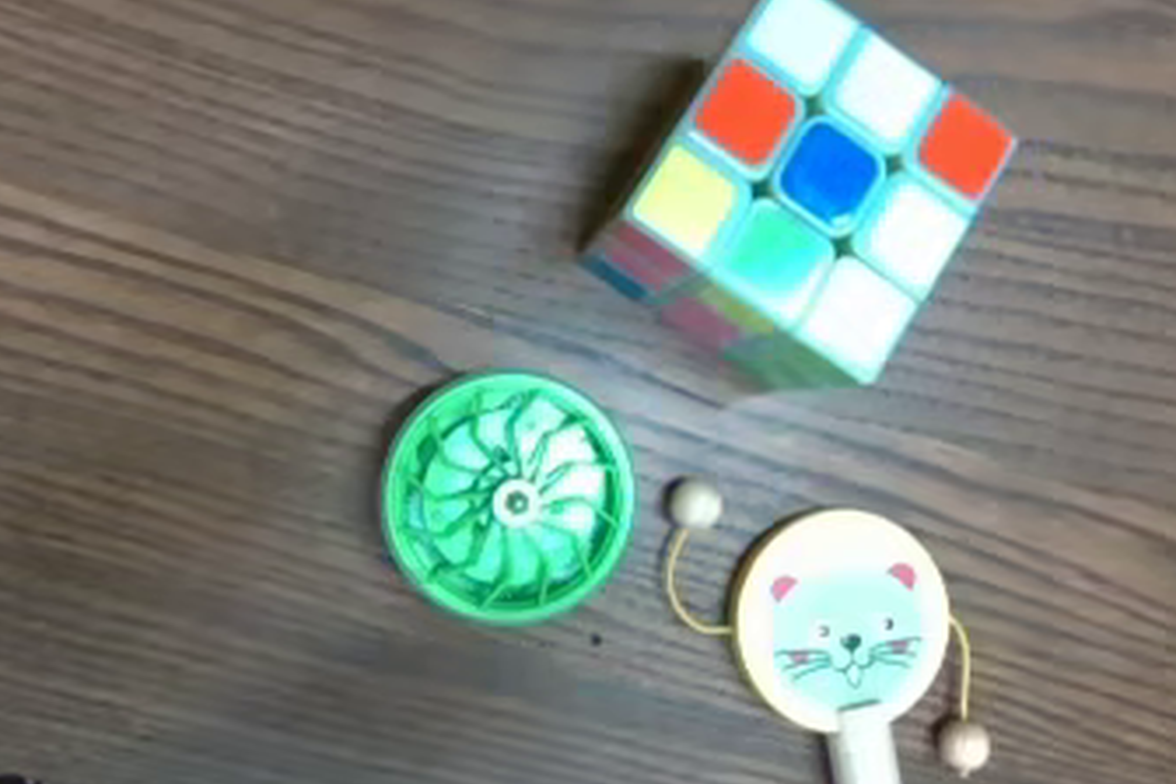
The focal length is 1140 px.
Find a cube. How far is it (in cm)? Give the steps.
Position in the image: (782, 239)
Opposite edges: (682, 115), (929, 288)
Size in pixels = sqrt((929 - 682)^2 + (288 - 115)^2) = 302 px
True size ≈ 5.5 cm
Depth = focal length * true size / size in pixels = 1140 * 5.5 / 302 = 20.8 cm
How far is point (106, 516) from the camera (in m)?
0.239
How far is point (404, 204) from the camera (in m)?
0.249
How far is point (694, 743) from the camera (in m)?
0.261
